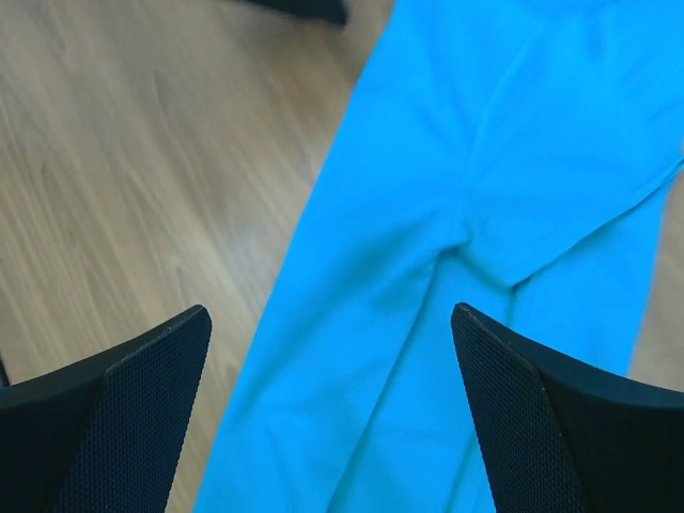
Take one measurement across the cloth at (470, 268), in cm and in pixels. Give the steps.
Physical span ≈ 23.6 cm
Opposite edges: (307, 206), (637, 333)
Span in the image = sqrt((637 - 307)^2 + (333 - 206)^2) = 354 px
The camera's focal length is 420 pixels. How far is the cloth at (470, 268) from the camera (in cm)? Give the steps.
Depth = focal length * physical span / span in the image = 420 * 23.6 / 354 = 28.0 cm
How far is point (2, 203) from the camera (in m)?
0.386
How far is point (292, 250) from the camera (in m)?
0.316
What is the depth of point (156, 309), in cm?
33.8
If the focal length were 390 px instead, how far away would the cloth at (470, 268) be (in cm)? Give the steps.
Depth = focal length * physical span / span in the image = 390 * 23.6 / 354 = 26.0 cm
